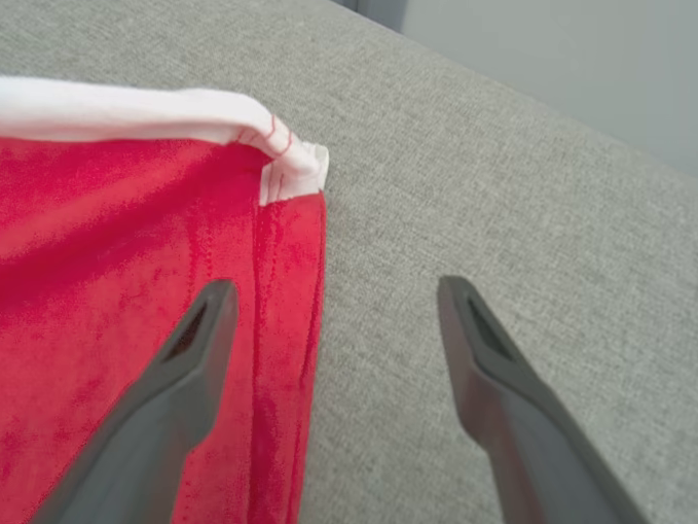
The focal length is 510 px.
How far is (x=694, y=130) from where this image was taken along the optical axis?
441 millimetres

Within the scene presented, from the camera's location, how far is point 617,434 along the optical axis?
5.97 inches

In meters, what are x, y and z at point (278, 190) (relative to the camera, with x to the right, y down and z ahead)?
(-0.024, -0.024, 0.174)

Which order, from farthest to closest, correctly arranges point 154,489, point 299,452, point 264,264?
point 264,264
point 299,452
point 154,489

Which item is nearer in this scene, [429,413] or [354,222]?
[429,413]

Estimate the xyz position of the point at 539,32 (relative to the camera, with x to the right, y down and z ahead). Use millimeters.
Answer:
(165, -199, 446)

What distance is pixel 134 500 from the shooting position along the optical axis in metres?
0.064

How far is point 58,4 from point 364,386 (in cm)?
19.8

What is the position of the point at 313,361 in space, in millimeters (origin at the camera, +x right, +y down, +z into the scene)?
(-10, 28, 145)

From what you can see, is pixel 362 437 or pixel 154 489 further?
pixel 362 437

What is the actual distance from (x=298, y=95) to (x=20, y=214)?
109 mm

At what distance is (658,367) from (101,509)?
166mm

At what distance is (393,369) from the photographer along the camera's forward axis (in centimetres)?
15.0

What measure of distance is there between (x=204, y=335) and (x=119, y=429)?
2.5cm

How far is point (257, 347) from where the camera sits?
0.145 m

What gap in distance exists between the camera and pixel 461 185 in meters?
0.191

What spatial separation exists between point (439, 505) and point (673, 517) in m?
0.067

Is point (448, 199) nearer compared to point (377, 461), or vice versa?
point (377, 461)

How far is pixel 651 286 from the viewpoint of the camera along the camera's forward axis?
18.4 cm

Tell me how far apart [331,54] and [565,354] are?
146 millimetres

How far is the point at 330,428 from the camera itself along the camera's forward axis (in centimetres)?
13.9

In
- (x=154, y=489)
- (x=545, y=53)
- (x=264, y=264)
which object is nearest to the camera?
(x=154, y=489)

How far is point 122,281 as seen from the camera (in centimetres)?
16.0
